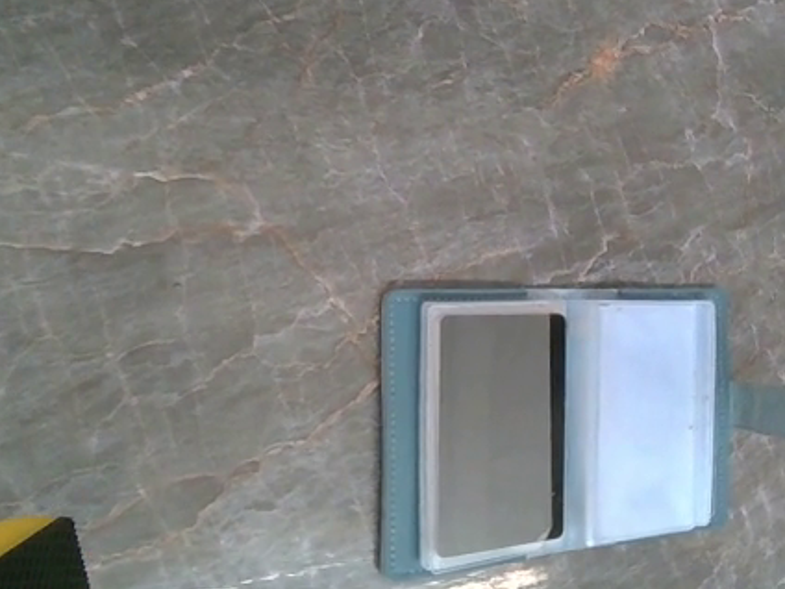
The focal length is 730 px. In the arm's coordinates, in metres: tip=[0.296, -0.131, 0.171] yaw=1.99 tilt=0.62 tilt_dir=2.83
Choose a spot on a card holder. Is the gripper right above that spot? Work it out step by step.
Card holder: at (660, 393)
Going straight down, the gripper lands at: (232, 391)
Error right in the picture ≈ 0.168 m
Error up in the picture ≈ -0.013 m
Picture right, in the arm's axes = (cos(yaw), sin(yaw)) = (cos(1.99), sin(1.99)) = (-0.407, 0.913)
Picture up, in the arm's axes = (-sin(yaw), cos(yaw)) = (-0.913, -0.407)
Move = error right * picture right + error up * picture up = 0.168 * (-0.407, 0.913) + (-0.013) * (-0.913, -0.407) = (-0.057, 0.159) m
New position = tip + move = (0.296, -0.131) + (-0.057, 0.159) = (0.239, 0.028) m
Distance to move = sqrt((-0.057)^2 + 0.159^2) = 0.169 m
Lined up (within 0.02 m)? 0.169 >= 0.02, so no
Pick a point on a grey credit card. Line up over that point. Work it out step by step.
Grey credit card: at (489, 434)
Going straight down, the gripper lands at: (232, 391)
Error right in the picture ≈ 0.090 m
Error up in the picture ≈ -0.022 m
Picture right, in the arm's axes = (cos(yaw), sin(yaw)) = (cos(1.99), sin(1.99)) = (-0.407, 0.913)
Picture up, in the arm's axes = (-sin(yaw), cos(yaw)) = (-0.913, -0.407)
Move = error right * picture right + error up * picture up = 0.090 * (-0.407, 0.913) + (-0.022) * (-0.913, -0.407) = (-0.017, 0.091) m
New position = tip + move = (0.296, -0.131) + (-0.017, 0.091) = (0.279, -0.040) m
Distance to move = sqrt((-0.017)^2 + 0.091^2) = 0.093 m
Lined up to begin with (within 0.02 m)? 0.093 >= 0.02, so no
